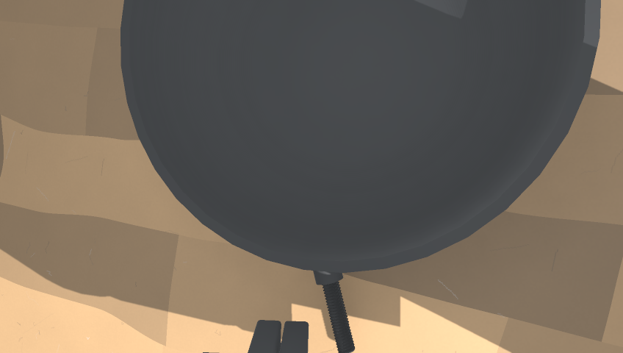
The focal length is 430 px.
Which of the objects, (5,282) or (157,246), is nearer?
(157,246)

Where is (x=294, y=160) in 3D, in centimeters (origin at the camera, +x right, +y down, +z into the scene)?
(-0.6, -0.5, 14.3)

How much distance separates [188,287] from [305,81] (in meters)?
0.088

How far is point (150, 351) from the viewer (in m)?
0.169

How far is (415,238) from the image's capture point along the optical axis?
111 mm

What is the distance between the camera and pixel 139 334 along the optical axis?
0.557ft

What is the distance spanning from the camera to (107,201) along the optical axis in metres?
0.171

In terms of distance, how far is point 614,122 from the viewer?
12.3 centimetres

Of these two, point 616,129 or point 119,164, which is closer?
point 616,129

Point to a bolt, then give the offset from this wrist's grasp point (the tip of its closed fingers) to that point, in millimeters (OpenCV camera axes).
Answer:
(336, 309), offset (18, -11, 0)

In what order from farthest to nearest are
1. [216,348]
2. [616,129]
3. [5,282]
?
[5,282] → [216,348] → [616,129]

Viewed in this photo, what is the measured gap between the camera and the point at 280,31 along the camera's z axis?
0.144 metres

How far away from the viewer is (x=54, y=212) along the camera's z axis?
0.178m

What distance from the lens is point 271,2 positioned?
0.145 m

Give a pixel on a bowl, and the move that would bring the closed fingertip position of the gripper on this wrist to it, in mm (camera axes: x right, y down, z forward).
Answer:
(353,116), offset (23, -74, -2)

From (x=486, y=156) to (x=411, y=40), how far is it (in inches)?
1.72

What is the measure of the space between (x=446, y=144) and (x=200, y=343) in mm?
115

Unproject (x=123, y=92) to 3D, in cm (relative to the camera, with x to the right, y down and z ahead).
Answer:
(-7.3, -3.3, 16.7)
